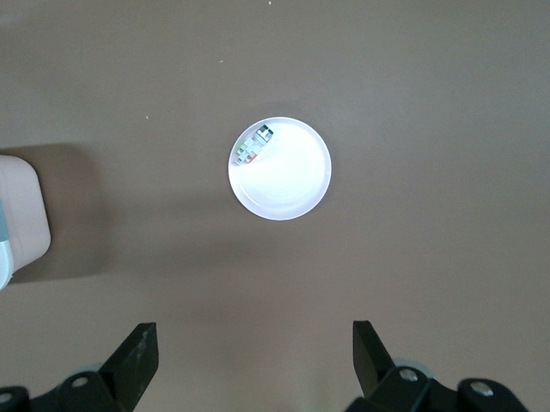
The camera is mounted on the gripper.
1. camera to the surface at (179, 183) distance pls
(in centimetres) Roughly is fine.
Around 62 cm.
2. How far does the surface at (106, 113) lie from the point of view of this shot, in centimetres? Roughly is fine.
Around 60 cm.
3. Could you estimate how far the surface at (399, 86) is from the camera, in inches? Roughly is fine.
Around 23 in.
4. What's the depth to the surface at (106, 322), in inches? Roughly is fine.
Around 26 in.
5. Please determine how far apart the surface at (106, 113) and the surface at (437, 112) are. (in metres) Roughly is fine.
Around 0.60 m.
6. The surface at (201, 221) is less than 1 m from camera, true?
Yes.
